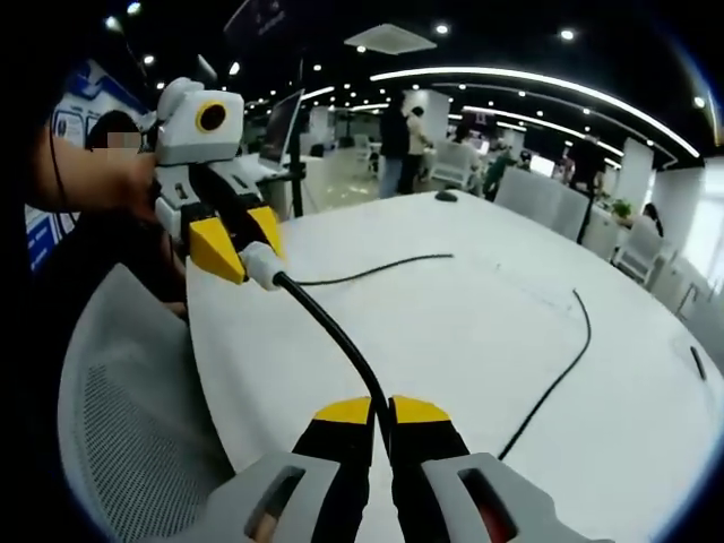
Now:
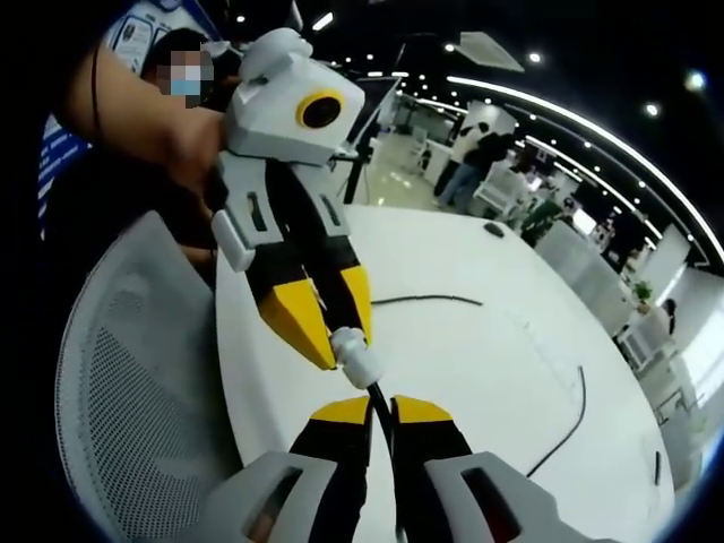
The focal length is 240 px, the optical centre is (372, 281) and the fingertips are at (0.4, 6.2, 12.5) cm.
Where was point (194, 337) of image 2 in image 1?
[174, 368]
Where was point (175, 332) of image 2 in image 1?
[156, 364]
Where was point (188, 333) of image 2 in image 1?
[168, 363]
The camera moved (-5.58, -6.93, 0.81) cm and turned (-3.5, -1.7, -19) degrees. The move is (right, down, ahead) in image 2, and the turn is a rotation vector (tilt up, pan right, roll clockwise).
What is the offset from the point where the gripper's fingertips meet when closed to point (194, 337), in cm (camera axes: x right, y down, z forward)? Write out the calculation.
In image 1: (174, 368)
Lens distortion: too large to triangulate
Depth by eye ~ 24.1 cm
Right of the camera ~ -23.1 cm
Down from the camera ~ 7.3 cm
Offset = (right, down, depth) - fingertips = (-23.1, 7.3, 24.1) - (0.4, 6.2, 12.5) = (-23.5, 1.1, 11.6) cm
Between the fingers? no
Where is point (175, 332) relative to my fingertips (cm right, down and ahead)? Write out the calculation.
In image 1: (156, 364)
Lens distortion: too large to triangulate
Depth by eye ~ 21.2 cm
Right of the camera ~ -23.7 cm
Down from the camera ~ 6.2 cm
Offset = (right, down, depth) - fingertips = (-23.7, 6.2, 21.2) - (0.4, 6.2, 12.5) = (-24.1, 0.0, 8.7) cm
Between the fingers? no
